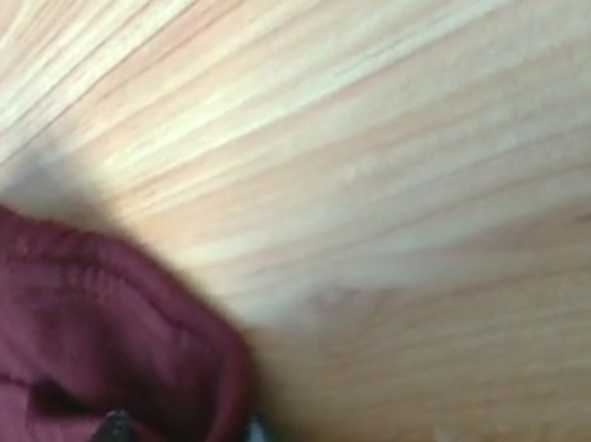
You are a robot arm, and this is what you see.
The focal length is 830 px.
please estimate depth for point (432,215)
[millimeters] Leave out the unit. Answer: 112
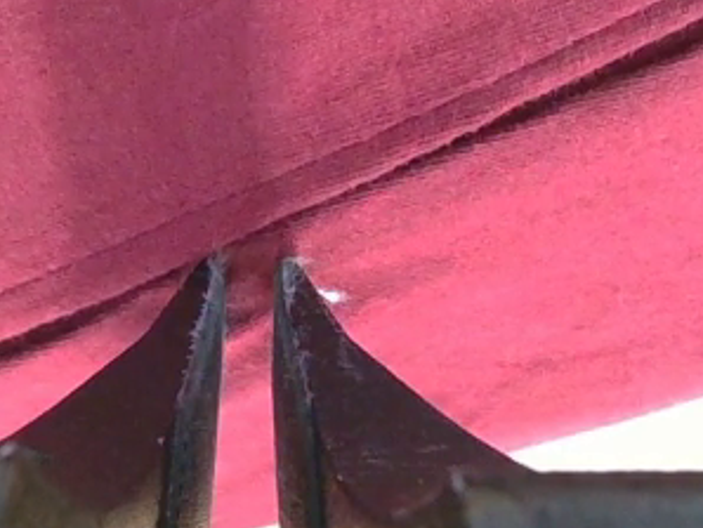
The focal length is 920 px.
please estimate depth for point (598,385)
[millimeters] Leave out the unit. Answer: 188
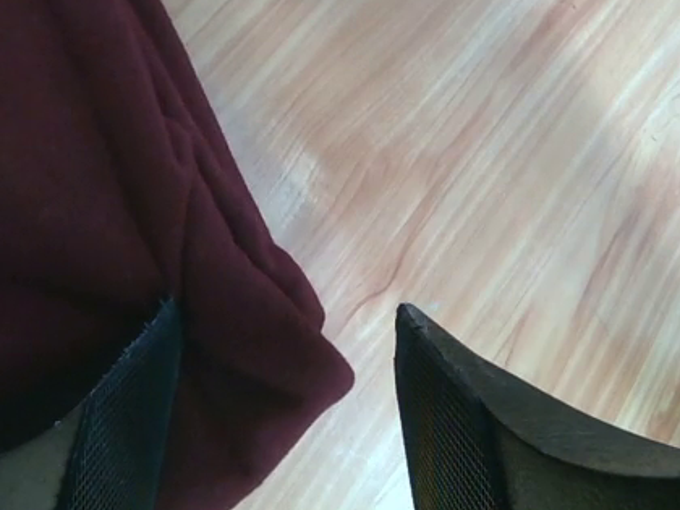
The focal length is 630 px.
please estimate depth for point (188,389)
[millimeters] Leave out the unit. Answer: 151
